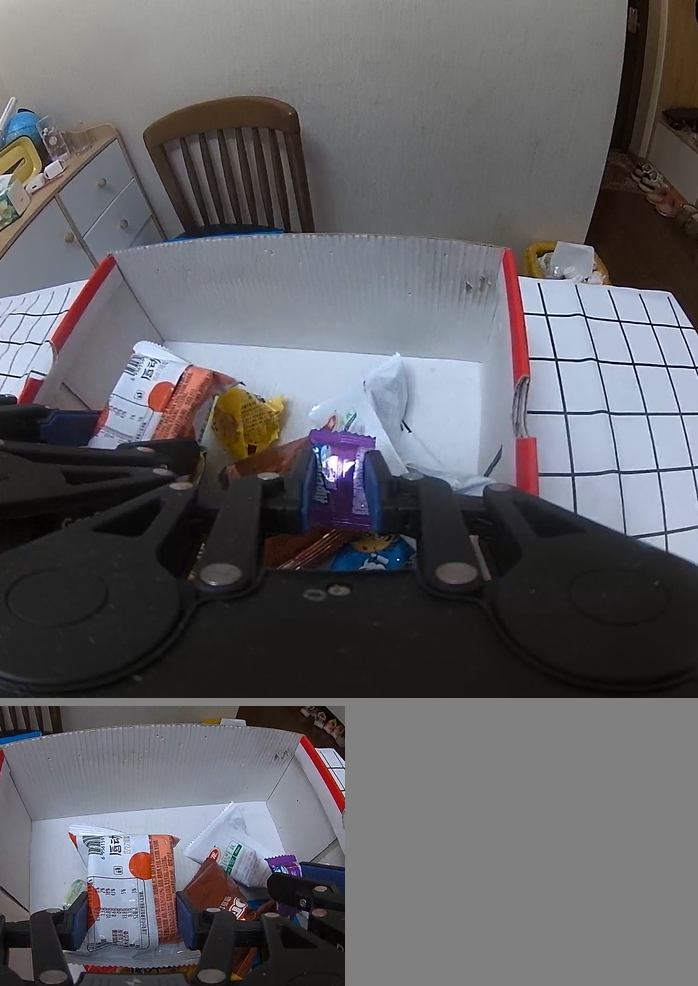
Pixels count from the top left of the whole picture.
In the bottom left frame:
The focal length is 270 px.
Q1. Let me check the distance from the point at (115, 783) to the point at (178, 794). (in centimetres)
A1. Just about 6.6 cm.

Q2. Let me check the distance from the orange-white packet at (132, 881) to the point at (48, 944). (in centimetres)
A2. Just about 7.3 cm.

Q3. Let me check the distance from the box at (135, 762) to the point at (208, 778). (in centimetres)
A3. Just about 7.5 cm.

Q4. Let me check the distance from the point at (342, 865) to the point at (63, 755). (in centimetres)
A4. Just about 24.6 cm.

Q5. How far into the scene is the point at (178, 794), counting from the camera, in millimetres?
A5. It's 267 mm away.

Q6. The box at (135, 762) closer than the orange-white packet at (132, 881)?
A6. no

